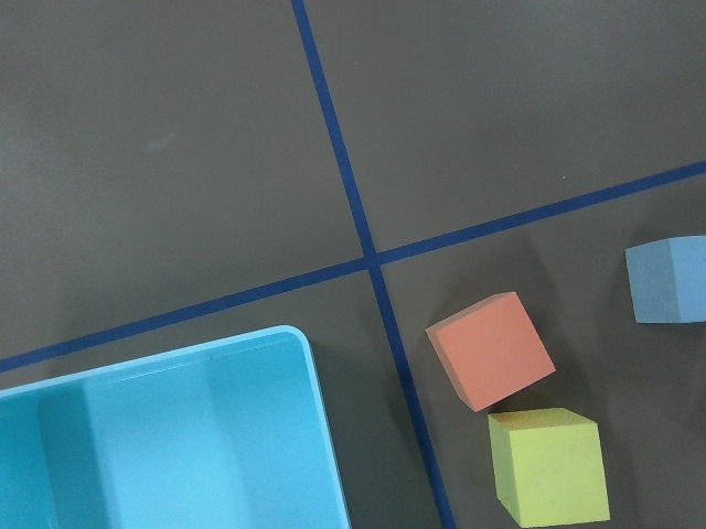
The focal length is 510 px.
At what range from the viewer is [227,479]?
0.40 m

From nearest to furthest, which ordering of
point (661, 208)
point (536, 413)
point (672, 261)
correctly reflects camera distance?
point (672, 261)
point (536, 413)
point (661, 208)

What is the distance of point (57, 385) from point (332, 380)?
0.19 meters

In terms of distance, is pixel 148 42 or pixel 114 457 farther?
pixel 148 42

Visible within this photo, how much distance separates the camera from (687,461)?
0.40 metres

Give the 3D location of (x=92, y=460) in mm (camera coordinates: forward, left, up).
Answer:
(398, 203, -151)

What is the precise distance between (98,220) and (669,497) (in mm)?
503

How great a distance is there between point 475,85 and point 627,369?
0.26 meters

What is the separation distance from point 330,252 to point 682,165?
297 mm

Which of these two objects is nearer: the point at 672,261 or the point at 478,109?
the point at 672,261

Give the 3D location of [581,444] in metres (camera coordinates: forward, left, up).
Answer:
(0.344, -0.154, -0.120)

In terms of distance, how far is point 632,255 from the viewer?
403 millimetres

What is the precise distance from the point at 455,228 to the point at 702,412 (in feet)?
0.79

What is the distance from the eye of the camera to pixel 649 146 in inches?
16.49

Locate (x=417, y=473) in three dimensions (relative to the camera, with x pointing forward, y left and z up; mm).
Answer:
(399, -50, -161)

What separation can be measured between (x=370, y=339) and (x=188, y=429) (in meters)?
0.16

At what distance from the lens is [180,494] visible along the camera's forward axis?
1.297ft

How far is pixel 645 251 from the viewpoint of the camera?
0.38m

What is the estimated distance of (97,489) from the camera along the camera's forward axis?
39.6cm

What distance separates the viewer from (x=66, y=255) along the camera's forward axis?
415mm

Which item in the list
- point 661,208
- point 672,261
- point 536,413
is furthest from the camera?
point 661,208

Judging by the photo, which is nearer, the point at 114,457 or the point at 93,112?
the point at 114,457

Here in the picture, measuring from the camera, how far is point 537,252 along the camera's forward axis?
1.352 feet
